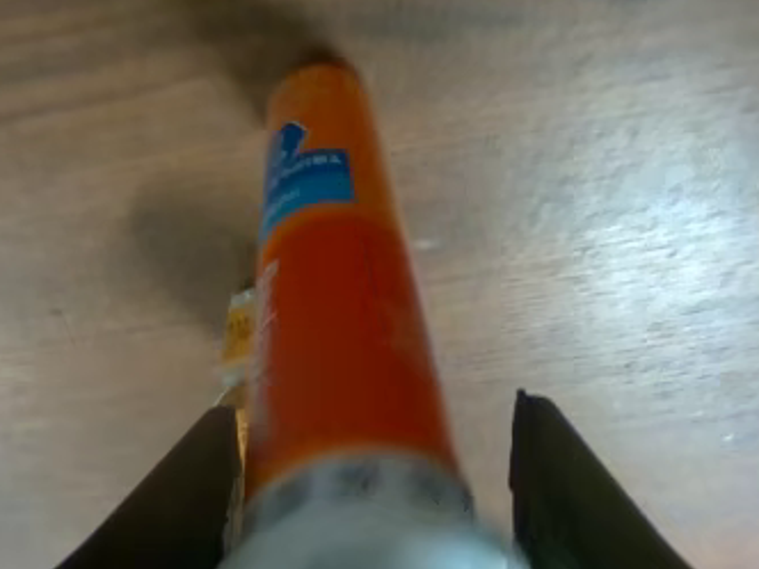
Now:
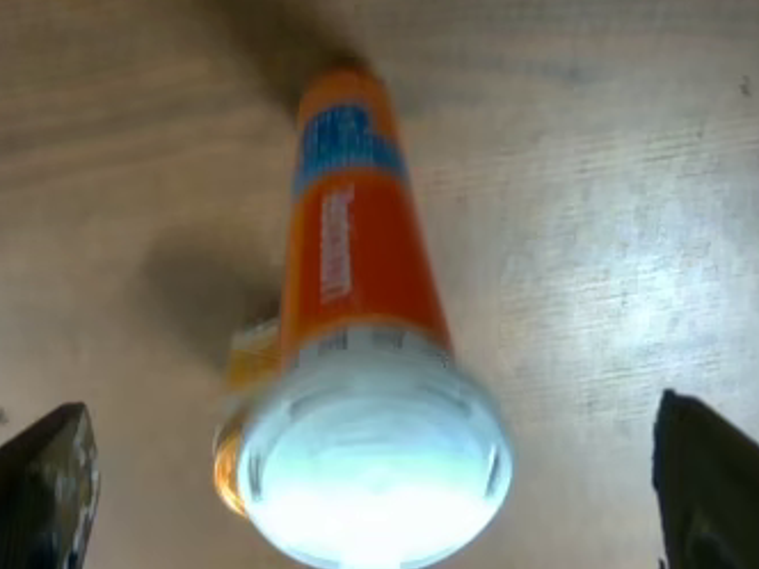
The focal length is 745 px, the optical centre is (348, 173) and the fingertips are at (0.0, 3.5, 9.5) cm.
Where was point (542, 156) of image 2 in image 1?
[586, 88]
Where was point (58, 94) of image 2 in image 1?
[18, 25]
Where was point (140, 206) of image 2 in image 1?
[120, 153]
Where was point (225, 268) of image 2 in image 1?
[217, 222]
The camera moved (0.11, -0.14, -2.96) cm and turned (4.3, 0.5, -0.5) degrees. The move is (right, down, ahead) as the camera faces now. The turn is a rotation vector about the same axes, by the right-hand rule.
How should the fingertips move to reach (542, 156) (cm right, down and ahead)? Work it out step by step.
In image 1: (586, 88)
Lens distortion: small
Without the rotation = (586, 88) rotated by (-4.3, -0.5, 0.5) degrees = (578, 146)
Disparity in x = 578 - 542 = 36 px
Pixels from centre = 578 - 348 = 230 px
Depth = (focal length * move right - pixels from centre * move ahead) / disparity = (745 * 0.11 - 230 * (-2.96)) / 36 = (81.95 - (-680.8)) / 36 = 762.75 / 36 = 21.2 cm
Right of the camera = (x - centre x) * depth / focal length = (542 - 348) * 21.2 / 745 = 5.5 cm
Down from the camera = (y - centre y) * depth / focal length = (156 - 173) * 21.2 / 745 = -0.5 cm
Offset = (right, down, depth) - fingertips = (5.5, -0.5, 21.2) - (0.0, 3.5, 9.5) = (5.5, -4.0, 11.7) cm
Is that point where the fingertips would close? no
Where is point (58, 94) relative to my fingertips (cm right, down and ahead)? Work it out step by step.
In image 1: (18, 25)
Lens distortion: small
Without the rotation = (18, 25) rotated by (-4.3, -0.5, 0.5) degrees = (15, 79)
Disparity in x = 15 - 58 = -43 px
Pixels from centre = 15 - 348 = -333 px
Depth = (focal length * move right - pixels from centre * move ahead) / disparity = (745 * 0.11 - (-333) * (-2.96)) / (-43) = (81.95 - 985.68) / (-43) = -903.73 / (-43) = 21.0 cm
Right of the camera = (x - centre x) * depth / focal length = (58 - 348) * 21.0 / 745 = -8.2 cm
Down from the camera = (y - centre y) * depth / focal length = (94 - 173) * 21.0 / 745 = -2.2 cm
Offset = (right, down, depth) - fingertips = (-8.2, -2.2, 21.0) - (0.0, 3.5, 9.5) = (-8.2, -5.7, 11.5) cm
Is that point where the fingertips would close? no
